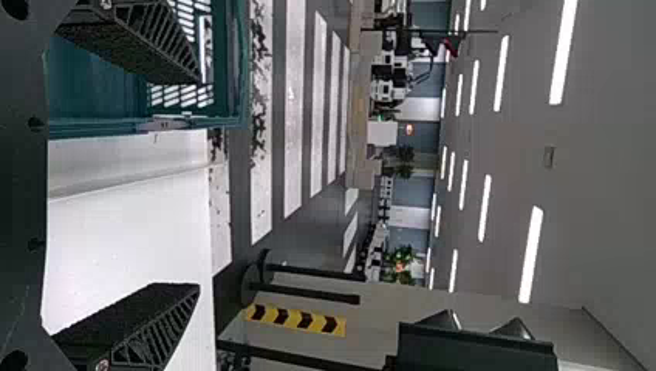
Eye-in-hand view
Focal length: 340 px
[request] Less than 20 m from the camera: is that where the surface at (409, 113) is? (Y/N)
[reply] Y.
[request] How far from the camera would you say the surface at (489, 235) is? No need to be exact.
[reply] Approximately 5.8 m.
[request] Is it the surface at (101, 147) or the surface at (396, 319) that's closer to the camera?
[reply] The surface at (101, 147) is closer to the camera.
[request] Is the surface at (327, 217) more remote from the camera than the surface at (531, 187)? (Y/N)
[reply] Y.
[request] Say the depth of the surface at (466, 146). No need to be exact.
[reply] 8.5 m.
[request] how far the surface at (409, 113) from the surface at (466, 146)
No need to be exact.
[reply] 4.9 m
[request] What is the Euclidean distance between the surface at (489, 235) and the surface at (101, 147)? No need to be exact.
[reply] About 6.3 m.
